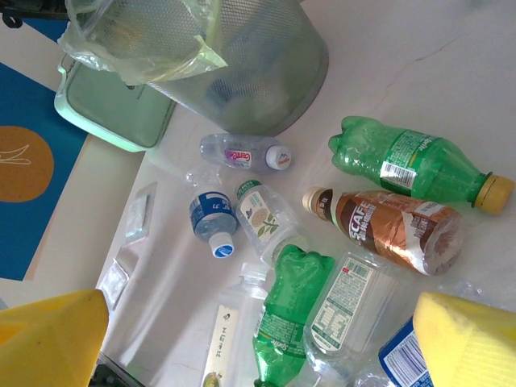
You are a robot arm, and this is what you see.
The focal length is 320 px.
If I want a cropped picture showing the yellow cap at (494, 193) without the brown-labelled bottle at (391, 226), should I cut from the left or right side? left
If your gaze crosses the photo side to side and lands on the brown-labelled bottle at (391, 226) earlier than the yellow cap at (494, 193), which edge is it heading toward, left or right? right
